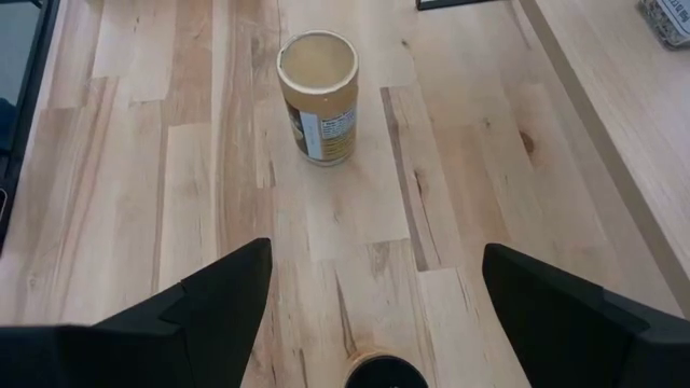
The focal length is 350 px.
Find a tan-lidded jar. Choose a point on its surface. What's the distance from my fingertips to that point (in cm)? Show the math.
Where the fingertips would meet: at (381, 257), depth ≈ 10.9 cm
Tan-lidded jar: at (318, 97), depth ≈ 24.1 cm
Ahead = object depth − fingertip depth = 24.1 − 10.9 = 13.2 cm
Right of the fingertips ≈ -3.0 cm
Down from the fingertips ≈ -8.8 cm
Distance = √(ahead² + right² + down²) = √(13.2² + (-3.0)² + (-8.8)²) = 16.1 cm
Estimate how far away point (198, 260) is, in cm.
30.6
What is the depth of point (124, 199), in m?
0.327
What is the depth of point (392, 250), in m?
0.309
